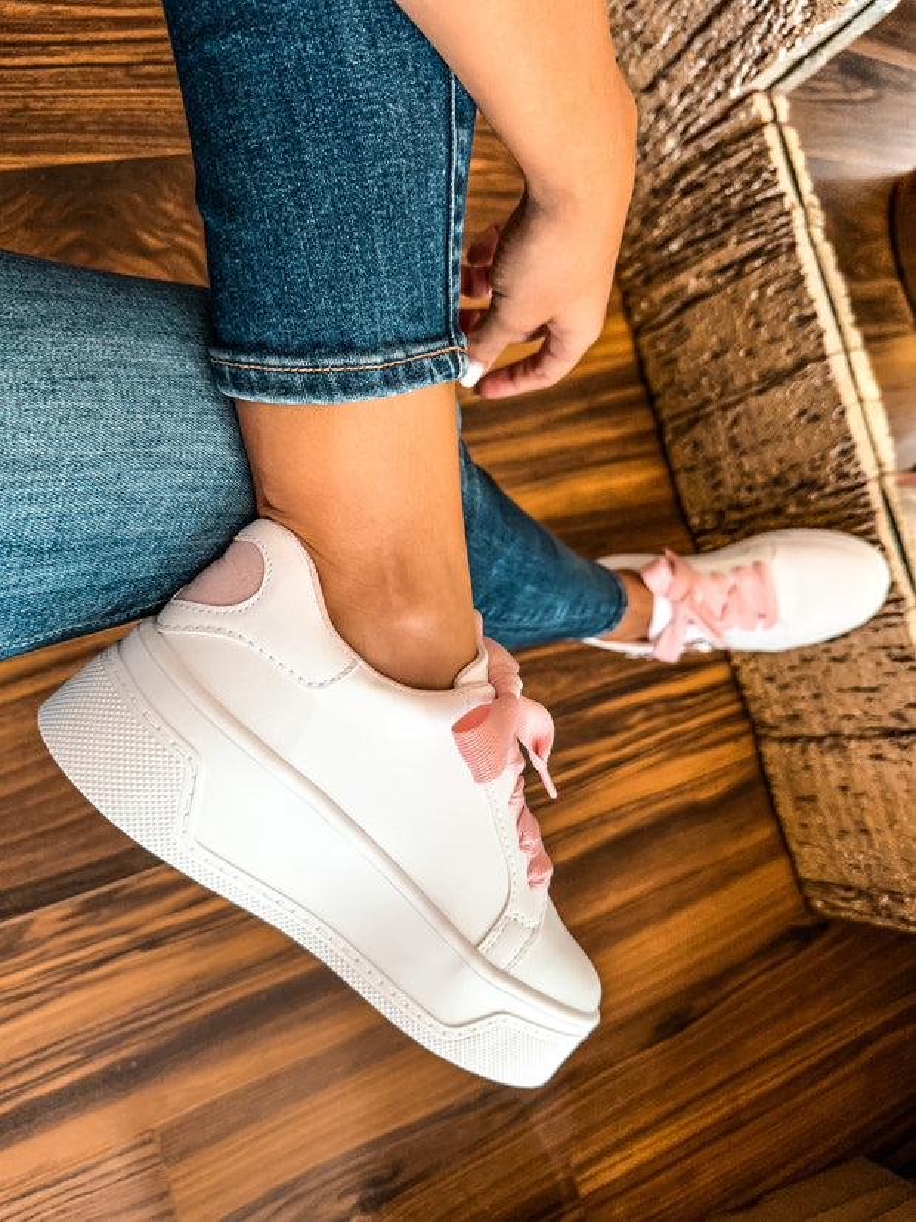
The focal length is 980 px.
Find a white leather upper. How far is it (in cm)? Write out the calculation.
Pixel: (378, 758)
Edges: (179, 594), (596, 1002)
Size in the image = sqrt((596 - 179)^2 + (1002 - 594)^2) = 583 px
True size: about 23.6 cm
Depth = focal length * true size / size in the image = 980 * 23.6 / 583 = 39.7 cm
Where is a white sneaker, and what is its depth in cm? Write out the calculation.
Pixel: (342, 804)
Edges: (138, 627), (590, 1026)
Size in the image = sqrt((590 - 138)^2 + (1026 - 627)^2) = 603 px
True size: about 24.9 cm
Depth = focal length * true size / size in the image = 980 * 24.9 / 603 = 40.5 cm
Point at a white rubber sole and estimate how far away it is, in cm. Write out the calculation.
Pixel: (278, 878)
Edges: (65, 683), (553, 1073)
Size in the image = sqrt((553 - 65)^2 + (1073 - 683)^2) = 625 px
True size: about 26.0 cm
Depth = focal length * true size / size in the image = 980 * 26.0 / 625 = 40.8 cm
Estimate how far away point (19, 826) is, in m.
0.586
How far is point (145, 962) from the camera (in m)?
0.601
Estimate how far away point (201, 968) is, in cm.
60.8
